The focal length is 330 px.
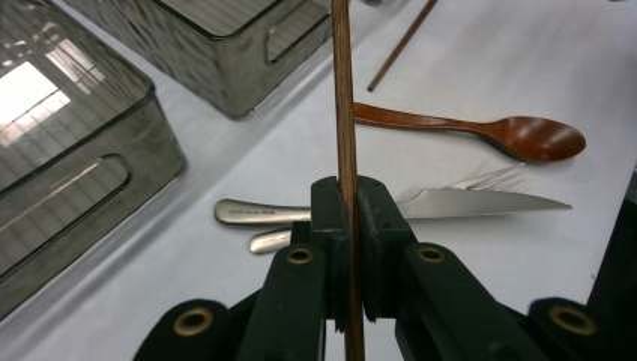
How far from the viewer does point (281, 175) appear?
0.229 metres

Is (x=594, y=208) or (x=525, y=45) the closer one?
(x=594, y=208)

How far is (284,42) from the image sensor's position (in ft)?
0.747

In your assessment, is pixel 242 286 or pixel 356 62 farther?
pixel 356 62

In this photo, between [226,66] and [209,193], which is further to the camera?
[209,193]

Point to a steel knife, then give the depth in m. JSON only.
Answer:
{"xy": [481, 203], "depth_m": 0.213}

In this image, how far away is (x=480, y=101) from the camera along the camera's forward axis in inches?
10.89

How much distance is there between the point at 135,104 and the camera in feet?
0.503

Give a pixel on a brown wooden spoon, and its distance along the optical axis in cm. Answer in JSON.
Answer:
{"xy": [481, 130], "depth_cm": 24.8}

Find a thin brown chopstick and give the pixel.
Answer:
(341, 91)

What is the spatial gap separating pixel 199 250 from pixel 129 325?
5.3 centimetres

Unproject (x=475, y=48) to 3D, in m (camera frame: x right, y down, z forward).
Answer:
(0.148, -0.124, 0.304)

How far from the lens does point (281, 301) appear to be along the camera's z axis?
0.190ft

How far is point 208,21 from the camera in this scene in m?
0.283

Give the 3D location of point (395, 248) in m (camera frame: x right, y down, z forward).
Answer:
(0.018, 0.016, 0.077)

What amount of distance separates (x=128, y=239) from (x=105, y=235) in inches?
0.50

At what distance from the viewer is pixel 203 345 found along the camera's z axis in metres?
0.051

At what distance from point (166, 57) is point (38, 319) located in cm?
17.9

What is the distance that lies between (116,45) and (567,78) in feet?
1.304

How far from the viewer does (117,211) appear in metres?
0.191
